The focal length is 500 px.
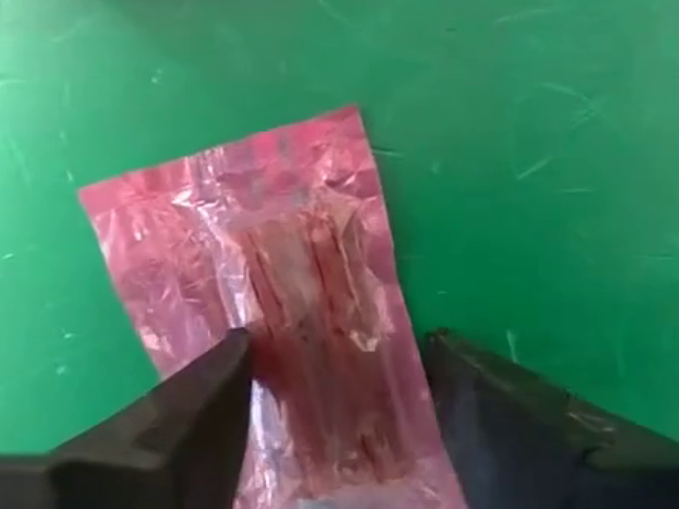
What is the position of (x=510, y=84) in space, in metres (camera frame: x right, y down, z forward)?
(0.033, -0.033, 0.099)

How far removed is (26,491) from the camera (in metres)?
0.033

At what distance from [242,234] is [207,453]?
0.046m

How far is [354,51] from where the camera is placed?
0.333 ft

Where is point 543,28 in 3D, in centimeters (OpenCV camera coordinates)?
(3.8, -4.3, 9.7)

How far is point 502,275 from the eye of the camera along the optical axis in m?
0.102

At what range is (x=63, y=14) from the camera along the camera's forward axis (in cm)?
10.8

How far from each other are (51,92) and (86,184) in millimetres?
23

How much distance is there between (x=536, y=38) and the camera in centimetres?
9.8

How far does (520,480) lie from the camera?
2.85 inches

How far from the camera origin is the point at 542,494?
68 mm

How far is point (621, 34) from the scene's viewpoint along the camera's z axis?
96 millimetres

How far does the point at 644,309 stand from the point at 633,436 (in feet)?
0.140

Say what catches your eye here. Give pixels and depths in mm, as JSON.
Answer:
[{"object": "pink-red candy packet", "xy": [265, 292], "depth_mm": 101}]

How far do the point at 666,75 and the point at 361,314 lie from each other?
2.81 inches
